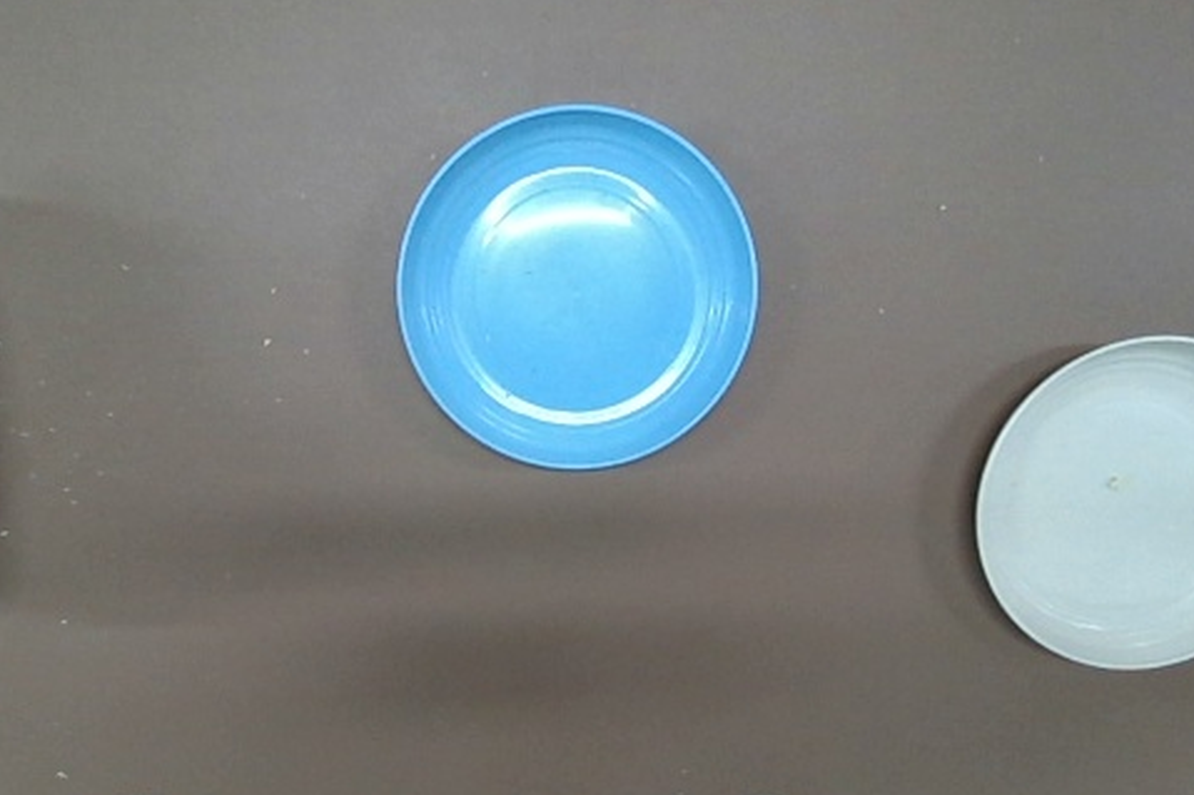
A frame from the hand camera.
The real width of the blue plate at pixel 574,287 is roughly 19.8cm.
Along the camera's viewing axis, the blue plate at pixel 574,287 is 54.8cm out.
